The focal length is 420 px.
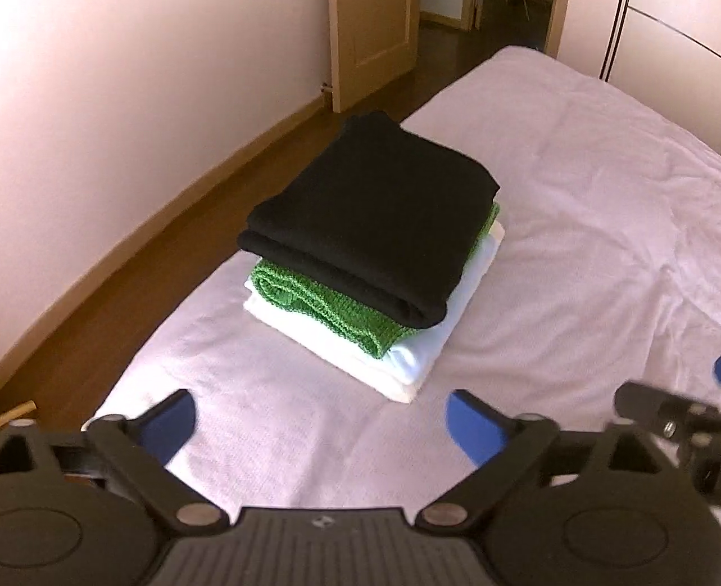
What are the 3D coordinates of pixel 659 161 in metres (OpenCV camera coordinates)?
(0.747, -0.319, 0.803)

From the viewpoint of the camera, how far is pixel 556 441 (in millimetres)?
84

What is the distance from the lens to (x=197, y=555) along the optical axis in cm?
4.8

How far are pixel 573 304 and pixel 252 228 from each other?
44.9cm

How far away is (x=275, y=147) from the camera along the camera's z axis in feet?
5.55

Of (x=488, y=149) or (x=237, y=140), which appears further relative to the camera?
(x=237, y=140)

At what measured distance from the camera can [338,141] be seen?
46.0 centimetres

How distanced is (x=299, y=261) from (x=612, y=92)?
3.920 feet

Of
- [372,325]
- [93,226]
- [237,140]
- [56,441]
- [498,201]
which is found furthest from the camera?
[237,140]

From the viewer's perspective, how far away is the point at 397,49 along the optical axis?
1.95m

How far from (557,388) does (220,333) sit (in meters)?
0.42

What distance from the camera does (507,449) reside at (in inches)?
3.24

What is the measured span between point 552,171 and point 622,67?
1.56 meters

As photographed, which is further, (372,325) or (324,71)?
(324,71)

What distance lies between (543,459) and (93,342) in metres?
1.37

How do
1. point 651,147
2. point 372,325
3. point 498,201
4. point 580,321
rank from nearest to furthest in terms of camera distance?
point 372,325 < point 580,321 < point 498,201 < point 651,147

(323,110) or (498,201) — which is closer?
(498,201)

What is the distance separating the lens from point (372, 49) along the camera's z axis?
1.79 metres

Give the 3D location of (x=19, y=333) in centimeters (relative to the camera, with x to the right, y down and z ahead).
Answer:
(-107.8, 12.9, 100.3)

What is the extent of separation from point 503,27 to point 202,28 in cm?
284.9

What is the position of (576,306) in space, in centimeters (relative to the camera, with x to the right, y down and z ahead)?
(31.3, 1.9, 54.9)

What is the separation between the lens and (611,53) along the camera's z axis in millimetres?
1519

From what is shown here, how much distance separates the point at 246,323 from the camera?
0.48 m
